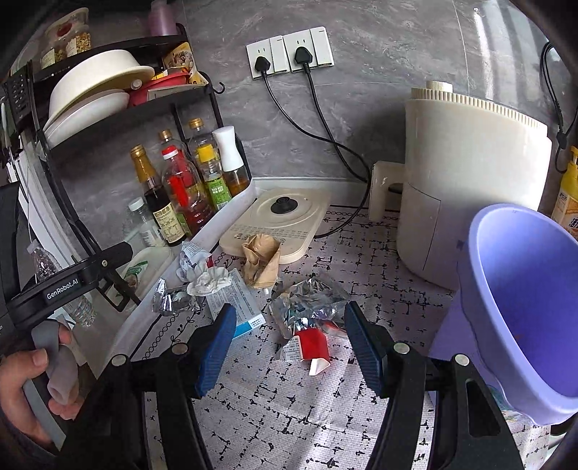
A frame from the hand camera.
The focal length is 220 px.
- Which is further into the scene, the spot at (438,277) or the spot at (237,92)?
- The spot at (237,92)
- camera distance: the spot at (273,157) less than the spot at (306,111)? Answer yes or no.
- No
- Work out how far the spot at (285,374) is from the camera's viewpoint. (in mm)
- 230 mm
- Depth check: which is nearer the camera, the spot at (444,398) or the spot at (235,119)?
- The spot at (444,398)
- Measure how far the spot at (235,119) and the spot at (438,277) are from each other. (in mm)
- 532 mm
- Could you work out the distance between the spot at (306,111) and the spot at (444,398) (mm)?
- 481 mm
- Distance from the spot at (273,157) to the spot at (237,92) (mm)?
- 188 mm
